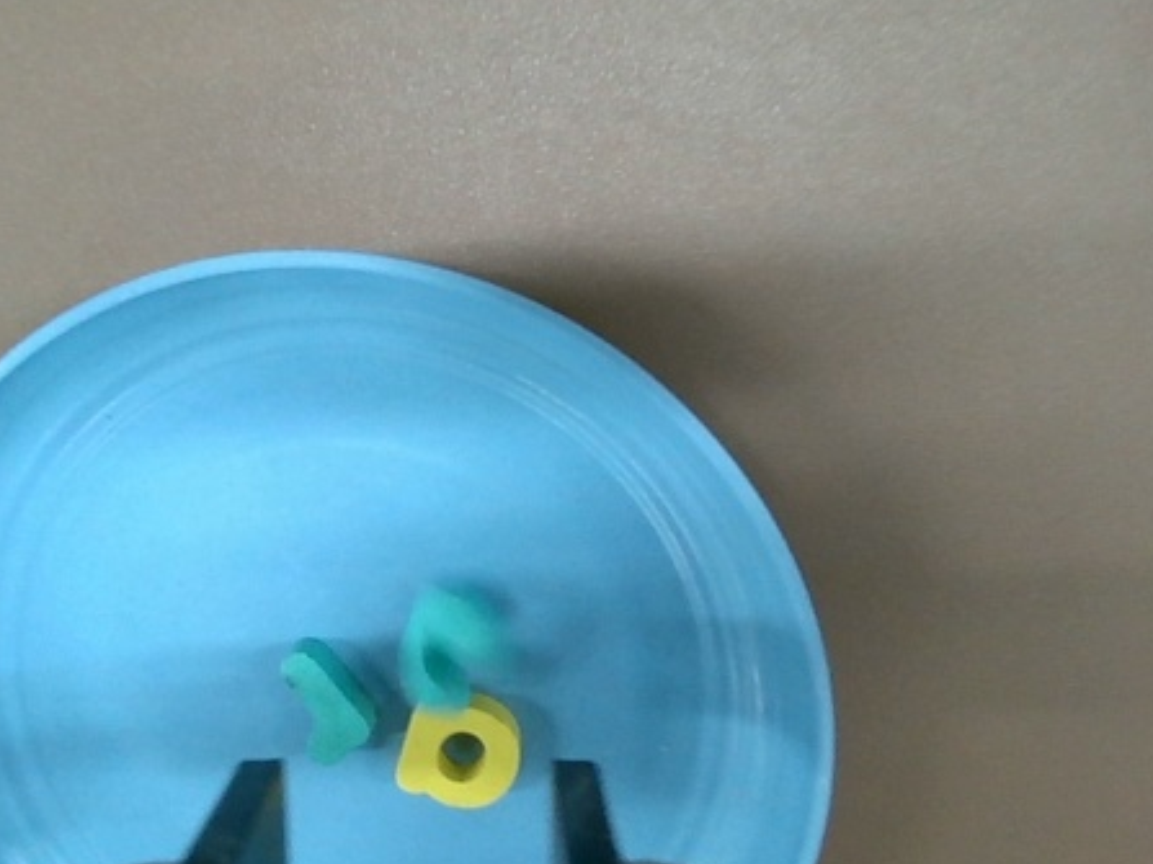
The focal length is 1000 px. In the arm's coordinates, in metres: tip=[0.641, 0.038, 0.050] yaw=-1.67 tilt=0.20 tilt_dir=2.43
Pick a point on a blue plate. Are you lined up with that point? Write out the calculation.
Blue plate: pixel (238, 457)
Where the gripper would land: (454, 675)
Gap right in the image ~ -0.046 m
Gap up in the image ~ 0.046 m
Image right, in the arm's axes = (cos(yaw), sin(yaw)) = (cos(-1.67), sin(-1.67)) = (-0.099, -0.995)
Image up, in the arm's axes = (-sin(yaw), cos(yaw)) = (0.995, -0.099)
Move = gap right * image right + gap up * image up = -0.046 * (-0.099, -0.995) + 0.046 * (0.995, -0.099) = (0.050, 0.041) m
New position = tip + move = (0.641, 0.038) + (0.050, 0.041) = (0.691, 0.079) m
Distance to move = sqrt(0.050**2 + 0.041**2) = 0.065 m
Lined up (within 0.02 m)? 0.065 >= 0.02, so no
